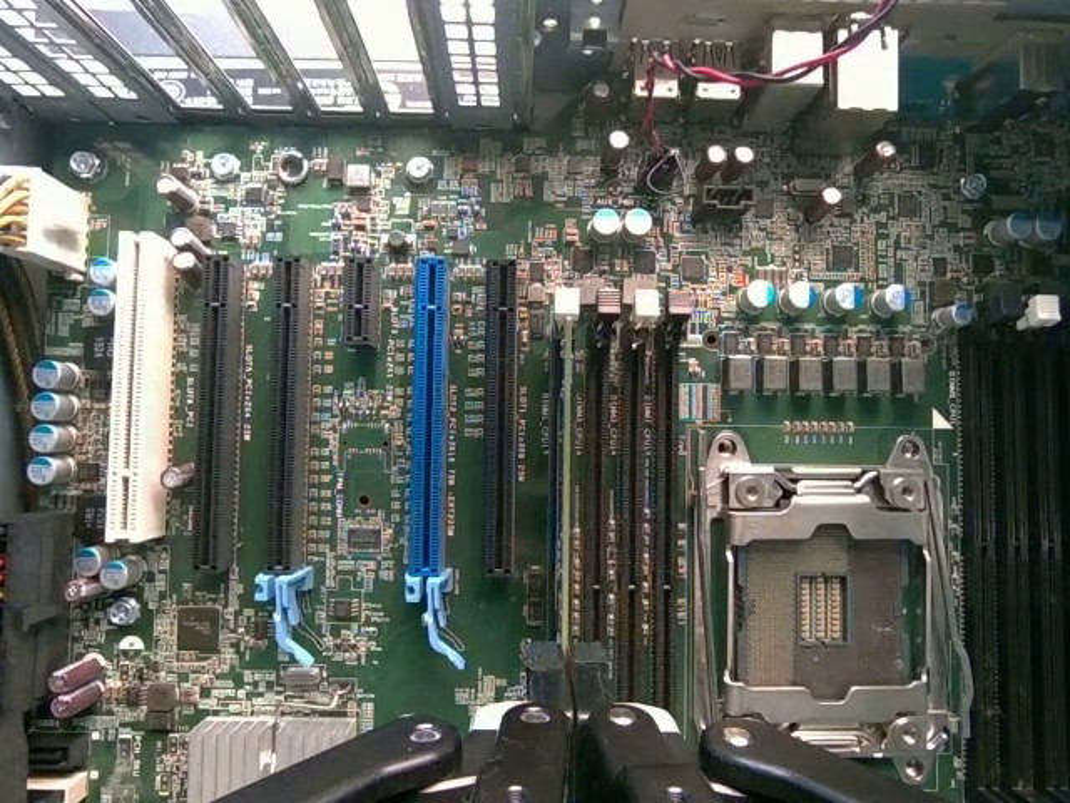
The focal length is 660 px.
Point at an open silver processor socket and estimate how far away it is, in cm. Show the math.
Position in the image: (828, 593)
Endpoints: (703, 606), (956, 610)
Size in the image = √((956 - 703)² + (610 - 606)²) = 253 px
Real size ≈ 7.6 cm
Distance from the camera = focal length × real size / size in the image = 660 × 7.6 / 253 = 19.8 cm
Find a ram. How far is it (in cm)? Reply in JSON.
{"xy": [555, 485], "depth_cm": 19.5}
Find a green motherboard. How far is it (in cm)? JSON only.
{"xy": [360, 435], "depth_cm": 19.6}
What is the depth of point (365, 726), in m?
0.19
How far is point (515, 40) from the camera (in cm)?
15.7
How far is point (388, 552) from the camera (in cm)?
19.4
